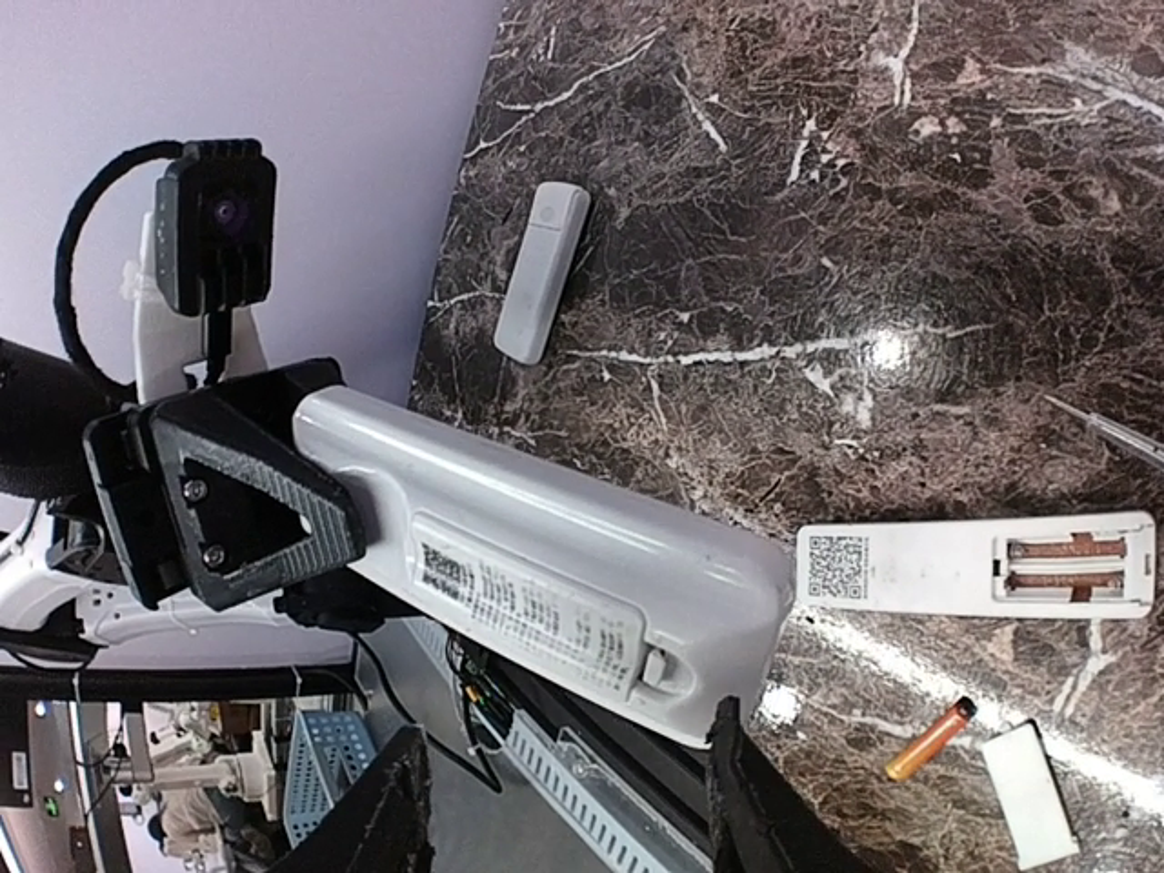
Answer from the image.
- With depth measured from the camera, does `depth(the orange battery at x=959, y=713) > depth(the white remote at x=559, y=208)` hold?
- No
- If the image were displayed upside down on a monitor, which of the orange battery at x=959, y=713 or the white remote would a viewer see further up the screen?
- The orange battery
- If the image were rotated by 180 degrees, would the white remote lie to the right or left of the orange battery at x=959, y=713?
- Right
- Sweeping your eyes across the image from right to left, which do you reach first, the orange battery at x=959, y=713 or the white remote?
- The orange battery
- Suppose a radar at the camera lens pinged once. Would the echo off the orange battery at x=959, y=713 arrive after the echo off the white remote?
- No
